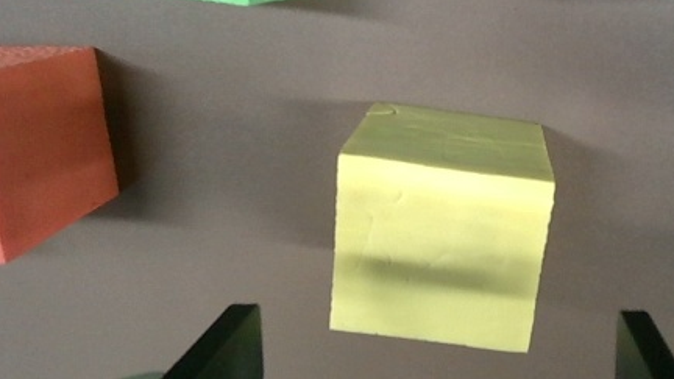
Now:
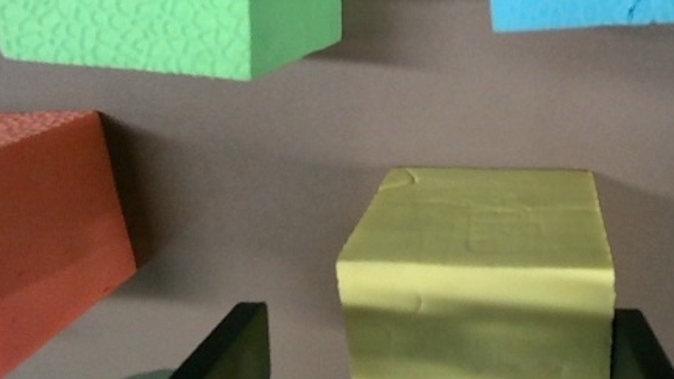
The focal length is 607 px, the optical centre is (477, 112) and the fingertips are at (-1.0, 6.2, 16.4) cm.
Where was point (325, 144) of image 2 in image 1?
[297, 82]
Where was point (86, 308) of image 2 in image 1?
[78, 216]
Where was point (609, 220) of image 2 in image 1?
[552, 155]
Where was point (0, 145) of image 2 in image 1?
[15, 64]
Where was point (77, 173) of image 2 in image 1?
[74, 98]
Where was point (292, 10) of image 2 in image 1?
out of view
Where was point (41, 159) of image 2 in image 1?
[46, 80]
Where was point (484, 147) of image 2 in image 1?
[432, 90]
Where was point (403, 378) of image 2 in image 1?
[377, 257]
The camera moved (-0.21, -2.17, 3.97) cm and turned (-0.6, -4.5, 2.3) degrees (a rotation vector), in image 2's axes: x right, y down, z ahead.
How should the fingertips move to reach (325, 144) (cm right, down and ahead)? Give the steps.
Match in image 1: (297, 82)
Lens distortion: small
With the camera's turn undone = (297, 82) rotated by (0.6, 4.5, -2.3) degrees = (347, 82)
Disparity in y = 82 - 144 = -62 px
Pixels from centre = 82 - 112 = -30 px
Depth = (focal length * move down - pixels from centre * move ahead) / disparity = (607 * (-2.17) - (-30) * 3.97) / (-62) = (-1317.19 - (-119.1)) / (-62) = -1198.09 / (-62) = 19.3 cm
Right of the camera = (x - centre x) * depth / focal length = (325 - 477) * 19.3 / 607 = -4.8 cm
Down from the camera = (y - centre y) * depth / focal length = (144 - 112) * 19.3 / 607 = 1.0 cm
From the fingertips = (right, down, depth) - fingertips = (-4.8, 1.0, 19.3) - (-1.0, 6.2, 16.4) = (-3.8, -5.2, 2.9) cm
Would the fingertips close on that exact spot? no
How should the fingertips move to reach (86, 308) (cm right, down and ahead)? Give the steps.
Match in image 1: (78, 216)
Lens distortion: small
With the camera's turn undone = (78, 216) rotated by (0.6, 4.5, -2.3) degrees = (148, 219)
Disparity in y = 219 - 308 = -89 px
Pixels from centre = 219 - 112 = 107 px
Depth = (focal length * move down - pixels from centre * move ahead) / disparity = (607 * (-2.17) - 107 * 3.97) / (-89) = (-1317.19 - 424.79) / (-89) = -1741.98 / (-89) = 19.6 cm
Right of the camera ~ -12.8 cm
Down from the camera ~ 6.4 cm
From the fingertips = (right, down, depth) - fingertips = (-12.8, 6.4, 19.6) - (-1.0, 6.2, 16.4) = (-11.8, 0.2, 3.2) cm
Would the fingertips close on that exact spot? no
